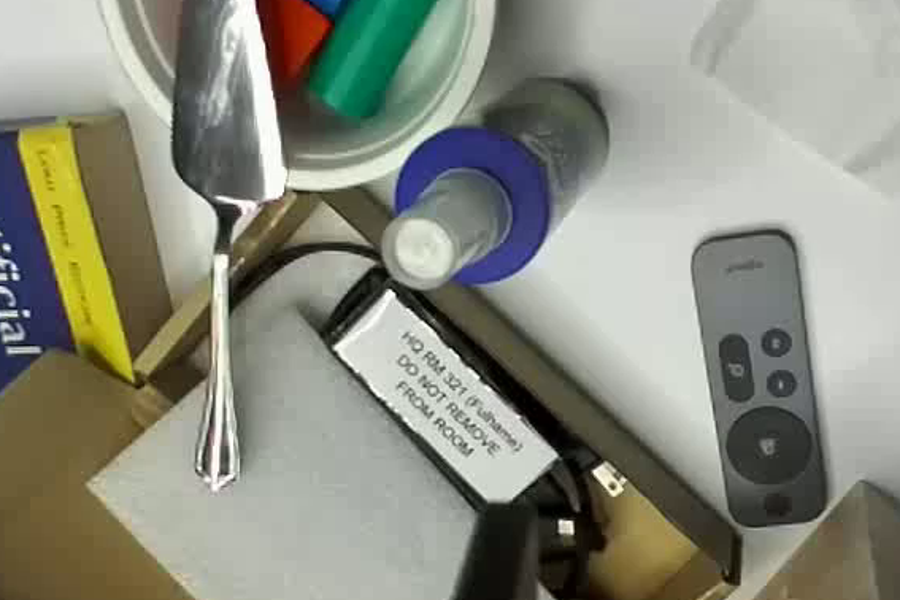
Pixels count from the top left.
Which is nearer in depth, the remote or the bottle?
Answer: The bottle.
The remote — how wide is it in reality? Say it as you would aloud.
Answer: Five centimetres.
